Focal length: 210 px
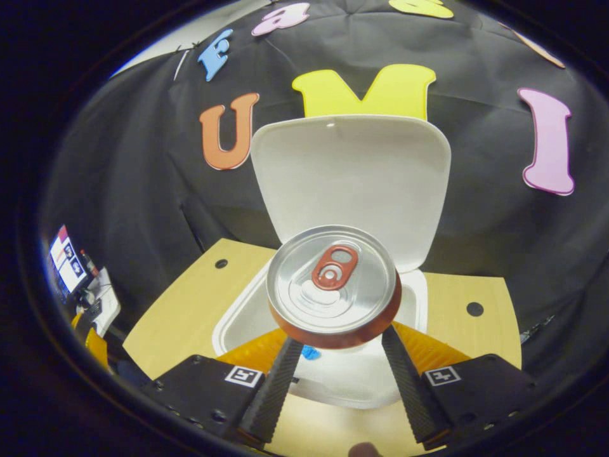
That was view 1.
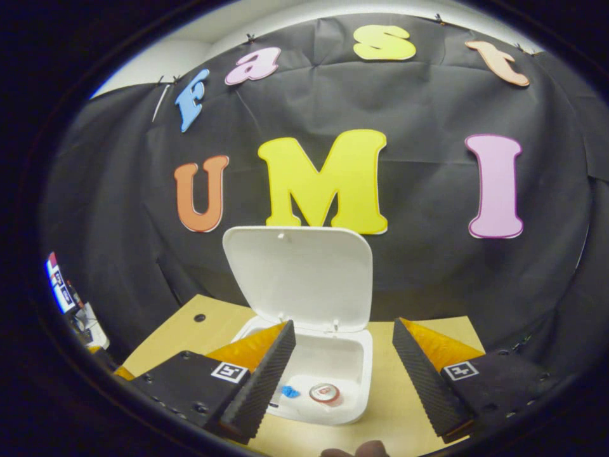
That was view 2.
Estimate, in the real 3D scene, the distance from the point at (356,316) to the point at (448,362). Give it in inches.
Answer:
8 in
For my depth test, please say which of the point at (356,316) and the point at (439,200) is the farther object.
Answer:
the point at (439,200)
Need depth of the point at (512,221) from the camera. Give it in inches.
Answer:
12 in
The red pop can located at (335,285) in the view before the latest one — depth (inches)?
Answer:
4 in
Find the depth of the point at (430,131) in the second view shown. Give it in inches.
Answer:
15 in
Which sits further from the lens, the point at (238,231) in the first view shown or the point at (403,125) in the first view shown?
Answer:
the point at (238,231) in the first view shown
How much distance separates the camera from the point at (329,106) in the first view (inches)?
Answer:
16 in
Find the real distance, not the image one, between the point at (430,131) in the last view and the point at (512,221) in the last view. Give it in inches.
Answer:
13 in
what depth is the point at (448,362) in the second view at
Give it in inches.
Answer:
2 in
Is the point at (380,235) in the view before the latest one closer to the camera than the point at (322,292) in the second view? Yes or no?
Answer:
yes
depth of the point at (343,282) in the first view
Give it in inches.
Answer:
4 in
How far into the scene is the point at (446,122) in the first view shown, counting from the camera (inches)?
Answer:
11 in
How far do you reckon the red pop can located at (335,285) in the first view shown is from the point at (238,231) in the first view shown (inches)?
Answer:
30 in
